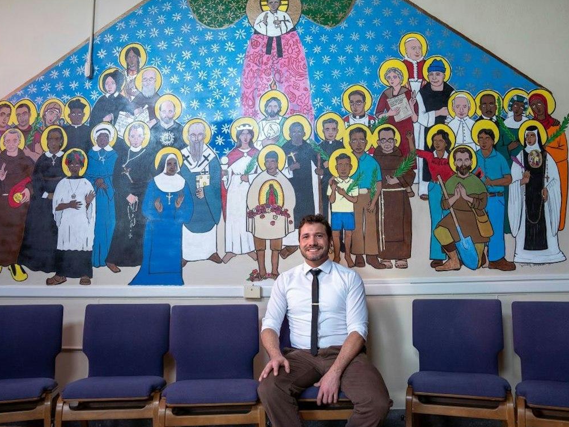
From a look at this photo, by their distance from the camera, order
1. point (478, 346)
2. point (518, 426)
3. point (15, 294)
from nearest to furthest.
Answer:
point (518, 426) < point (478, 346) < point (15, 294)

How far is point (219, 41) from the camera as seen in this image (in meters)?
3.99

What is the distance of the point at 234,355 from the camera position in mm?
3365

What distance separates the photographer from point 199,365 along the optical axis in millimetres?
3362

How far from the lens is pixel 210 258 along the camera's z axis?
380 cm

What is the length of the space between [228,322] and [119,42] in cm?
240

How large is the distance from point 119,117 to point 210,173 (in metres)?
0.87

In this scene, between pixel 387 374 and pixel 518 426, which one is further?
pixel 387 374

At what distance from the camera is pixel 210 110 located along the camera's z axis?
154 inches

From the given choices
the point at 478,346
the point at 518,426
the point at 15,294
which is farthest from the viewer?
the point at 15,294

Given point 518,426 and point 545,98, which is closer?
point 518,426

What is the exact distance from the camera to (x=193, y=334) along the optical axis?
3.41 meters

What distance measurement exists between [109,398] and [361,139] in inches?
96.6

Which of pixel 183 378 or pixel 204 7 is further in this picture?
pixel 204 7

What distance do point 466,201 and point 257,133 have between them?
1657 mm

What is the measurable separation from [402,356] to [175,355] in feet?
5.38

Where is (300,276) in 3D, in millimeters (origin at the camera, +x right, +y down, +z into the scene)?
(110, 425, 3352)

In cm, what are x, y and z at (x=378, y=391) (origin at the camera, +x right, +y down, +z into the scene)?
(54, 102, 284)

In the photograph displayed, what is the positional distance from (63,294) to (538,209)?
365 cm

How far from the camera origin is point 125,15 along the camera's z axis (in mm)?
4082

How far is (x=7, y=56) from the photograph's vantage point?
414 cm

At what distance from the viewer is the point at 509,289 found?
3634 millimetres

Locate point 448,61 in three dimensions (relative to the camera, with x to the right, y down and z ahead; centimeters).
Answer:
(126, -116, 383)
